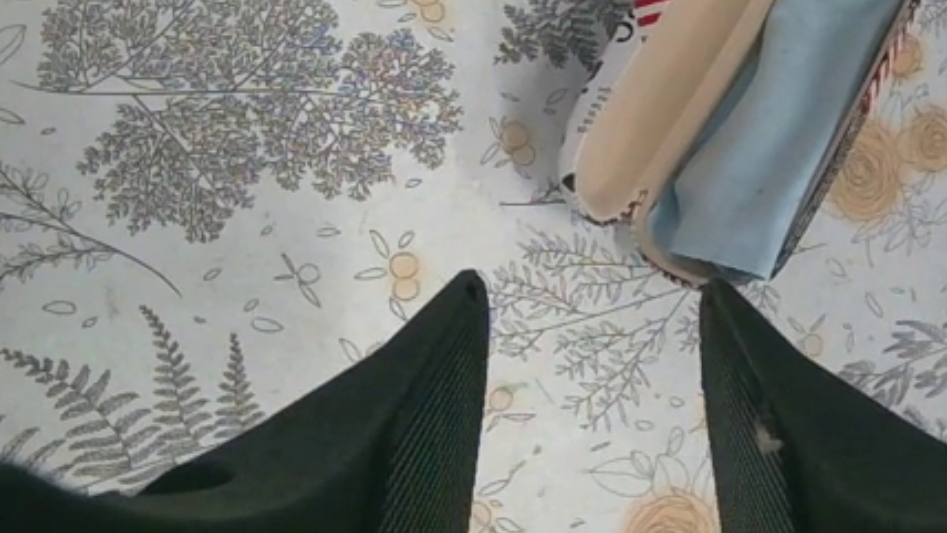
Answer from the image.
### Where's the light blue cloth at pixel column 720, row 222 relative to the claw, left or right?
right

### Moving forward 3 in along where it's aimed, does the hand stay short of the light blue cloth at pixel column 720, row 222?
Yes.

